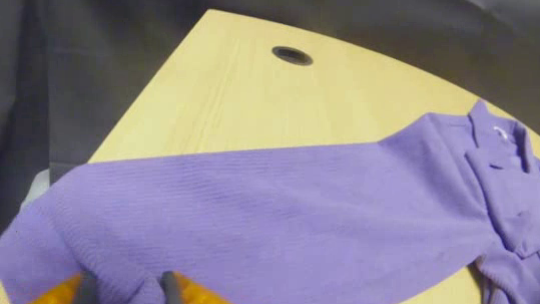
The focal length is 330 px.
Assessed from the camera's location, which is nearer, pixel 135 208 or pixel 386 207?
pixel 135 208

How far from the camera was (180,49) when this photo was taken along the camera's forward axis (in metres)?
0.387

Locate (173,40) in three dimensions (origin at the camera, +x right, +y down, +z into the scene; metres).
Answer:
(-0.198, -0.286, 0.659)

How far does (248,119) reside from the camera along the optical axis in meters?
0.291

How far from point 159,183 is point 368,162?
0.606 feet

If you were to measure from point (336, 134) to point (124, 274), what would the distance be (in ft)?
0.791

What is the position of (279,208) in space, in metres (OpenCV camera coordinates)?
(0.007, 0.040, 0.205)

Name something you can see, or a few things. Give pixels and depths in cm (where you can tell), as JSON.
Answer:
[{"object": "table", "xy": [229, 91], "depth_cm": 32.6}, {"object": "collar", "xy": [499, 148]}]

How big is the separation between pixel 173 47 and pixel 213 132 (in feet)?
1.655

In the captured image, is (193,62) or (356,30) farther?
(356,30)

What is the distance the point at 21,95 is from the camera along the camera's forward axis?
0.574 meters

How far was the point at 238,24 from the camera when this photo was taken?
53.2 cm

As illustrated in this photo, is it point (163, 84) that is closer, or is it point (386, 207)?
point (386, 207)

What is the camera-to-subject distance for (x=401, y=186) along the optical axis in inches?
10.68

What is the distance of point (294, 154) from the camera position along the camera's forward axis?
0.832 feet

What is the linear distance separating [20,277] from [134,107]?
193 mm

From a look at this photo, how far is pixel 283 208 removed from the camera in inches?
8.08

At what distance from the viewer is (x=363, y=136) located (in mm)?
325
